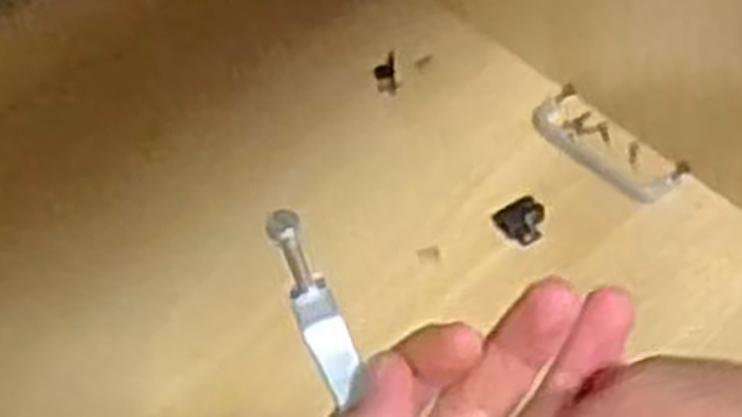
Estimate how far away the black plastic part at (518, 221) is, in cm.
79.4
